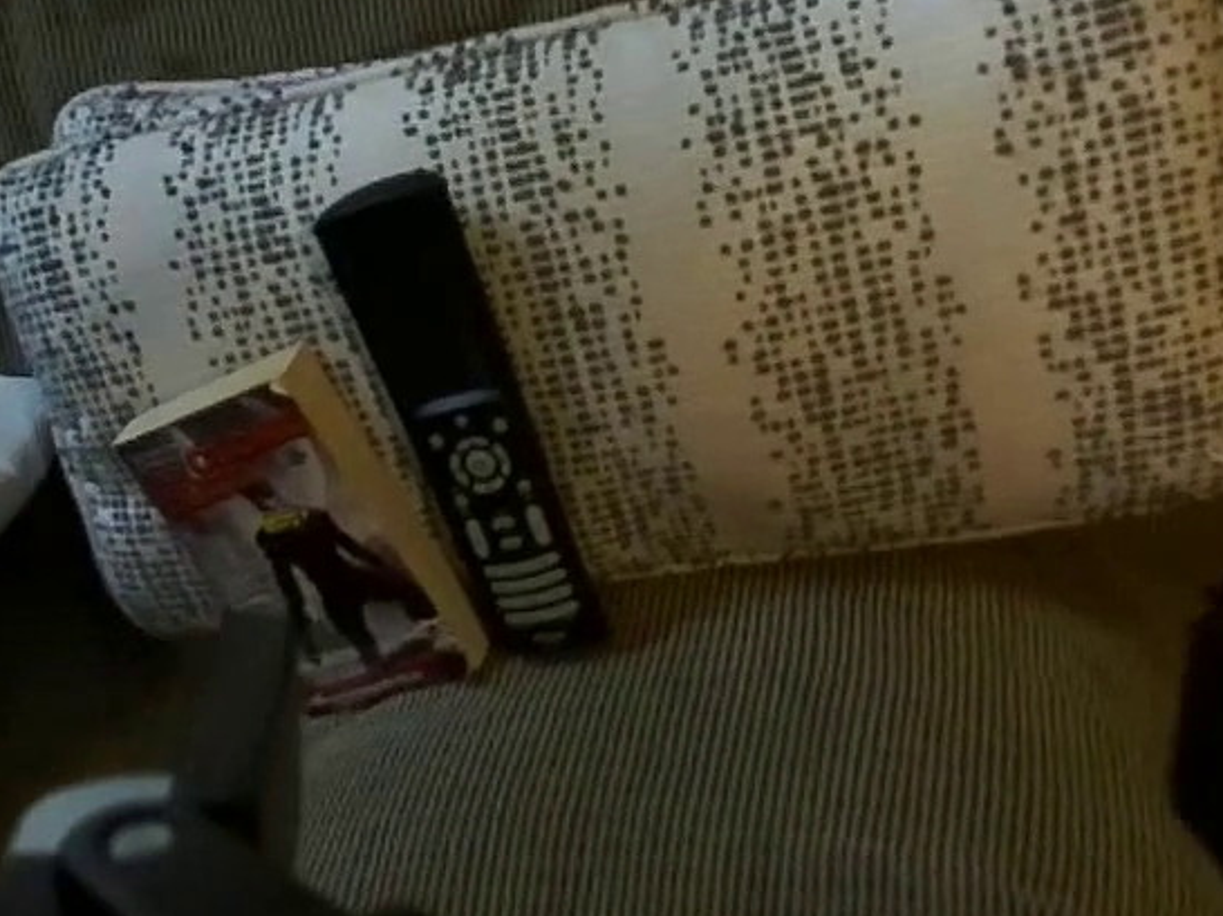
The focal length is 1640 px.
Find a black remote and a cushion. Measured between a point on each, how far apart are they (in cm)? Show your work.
Black remote: at (464, 402), depth ≈ 71.0 cm
Cushion: at (829, 258), depth ≈ 67.5 cm
Offset in the image plane ≈ 16.0 cm
Depth offset = 71.0 - 67.5 = 3.5 cm
Straight-line distance = sqrt(offset in the image plane^2 + depth offset^2) = sqrt(16.0^2 + 3.5^2) = 16.4 cm
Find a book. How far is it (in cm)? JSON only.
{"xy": [319, 536], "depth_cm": 75.1}
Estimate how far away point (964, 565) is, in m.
0.761
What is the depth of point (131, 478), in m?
0.819
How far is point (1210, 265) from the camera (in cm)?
66.1
